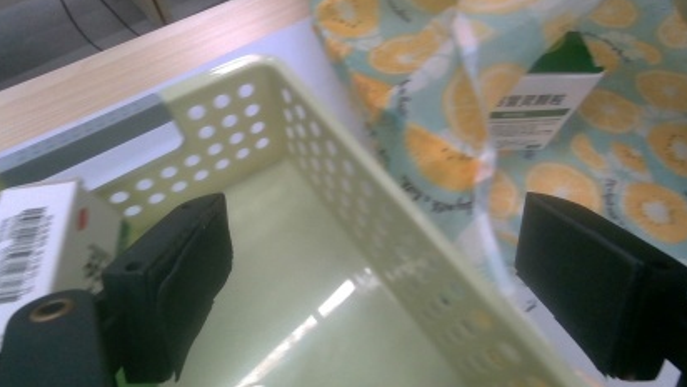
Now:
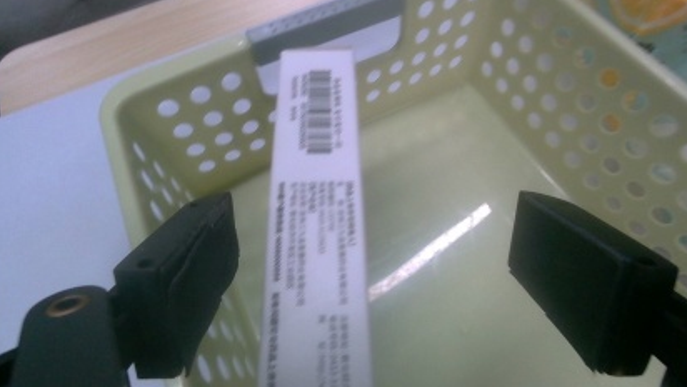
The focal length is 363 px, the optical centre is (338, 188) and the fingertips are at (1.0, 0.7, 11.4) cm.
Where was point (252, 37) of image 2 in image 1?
out of view
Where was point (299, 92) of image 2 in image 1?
[5, 236]
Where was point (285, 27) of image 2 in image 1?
[35, 154]
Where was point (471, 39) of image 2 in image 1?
[267, 124]
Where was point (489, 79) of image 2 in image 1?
[295, 156]
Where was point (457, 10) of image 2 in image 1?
[235, 106]
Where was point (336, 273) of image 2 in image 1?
out of view
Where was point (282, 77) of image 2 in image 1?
out of view
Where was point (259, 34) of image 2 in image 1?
[5, 164]
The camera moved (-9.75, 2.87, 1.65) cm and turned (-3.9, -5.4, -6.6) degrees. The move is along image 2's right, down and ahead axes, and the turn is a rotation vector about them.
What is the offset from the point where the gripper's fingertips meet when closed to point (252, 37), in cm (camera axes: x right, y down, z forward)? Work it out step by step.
In image 1: out of view, so can't triangulate
Depth ≈ 15.8 cm
Right of the camera = (x - centre x) * depth / focal length = (252 - 338) * 15.8 / 363 = -3.7 cm
Down from the camera = (y - centre y) * depth / focal length = (37 - 188) * 15.8 / 363 = -6.6 cm
Offset = (right, down, depth) - fingertips = (-3.7, -6.6, 15.8) - (1.0, 0.7, 11.4) = (-4.7, -7.3, 4.4) cm
Between the fingers? no
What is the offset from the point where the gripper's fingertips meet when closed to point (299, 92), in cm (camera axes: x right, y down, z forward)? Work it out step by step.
In image 1: (5, 236)
Lens distortion: small
Without the rotation = (5, 236) rotated by (3.9, 5.4, 6.6) degrees = (62, 175)
Disparity in x = 62 - 299 = -237 px
Pixels from centre = 62 - 338 = -276 px
Depth = (focal length * move right - pixels from centre * move ahead) / disparity = (363 * (-9.75) - (-276) * 1.65) / (-237) = (-3539.25 - (-455.4)) / (-237) = -3083.85 / (-237) = 13.0 cm
Right of the camera = (x - centre x) * depth / focal length = (299 - 338) * 13.0 / 363 = -1.4 cm
Down from the camera = (y - centre y) * depth / focal length = (92 - 188) * 13.0 / 363 = -3.4 cm
Offset = (right, down, depth) - fingertips = (-1.4, -3.4, 13.0) - (1.0, 0.7, 11.4) = (-2.4, -4.1, 1.6) cm
Between the fingers? no
